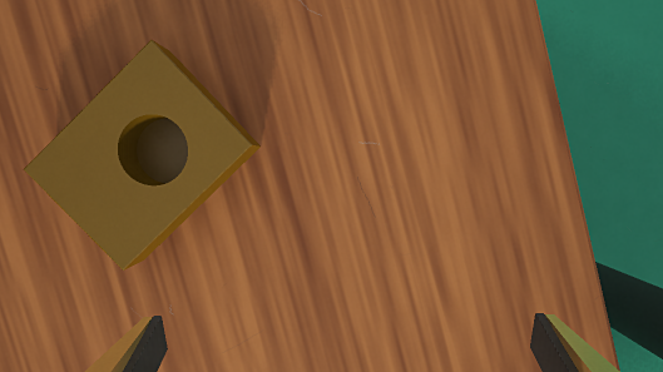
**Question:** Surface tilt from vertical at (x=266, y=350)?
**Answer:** 90 degrees

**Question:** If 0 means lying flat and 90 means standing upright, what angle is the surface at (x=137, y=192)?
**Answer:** 0 degrees

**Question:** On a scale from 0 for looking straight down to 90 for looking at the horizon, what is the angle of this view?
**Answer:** 3 degrees

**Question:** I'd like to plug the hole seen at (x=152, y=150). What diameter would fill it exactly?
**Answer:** 2.9cm

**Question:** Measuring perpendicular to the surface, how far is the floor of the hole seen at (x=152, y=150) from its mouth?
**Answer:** 2.0cm

